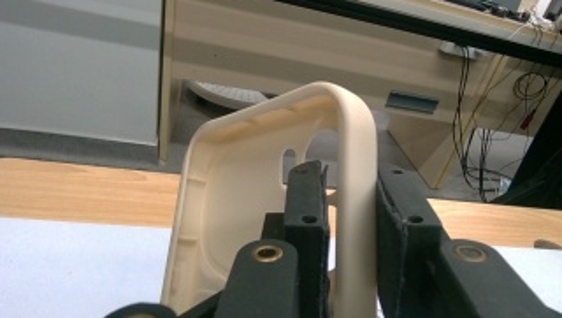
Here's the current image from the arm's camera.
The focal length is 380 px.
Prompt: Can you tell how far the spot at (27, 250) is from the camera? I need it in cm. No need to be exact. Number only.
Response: 24

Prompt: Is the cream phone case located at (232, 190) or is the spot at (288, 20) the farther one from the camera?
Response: spot at (288, 20)

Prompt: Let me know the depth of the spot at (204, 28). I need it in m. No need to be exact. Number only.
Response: 1.24

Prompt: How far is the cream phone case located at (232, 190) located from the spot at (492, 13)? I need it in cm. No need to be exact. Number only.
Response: 161

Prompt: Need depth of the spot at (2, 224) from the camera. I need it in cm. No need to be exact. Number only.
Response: 25

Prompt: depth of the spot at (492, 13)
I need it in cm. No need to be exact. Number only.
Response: 141

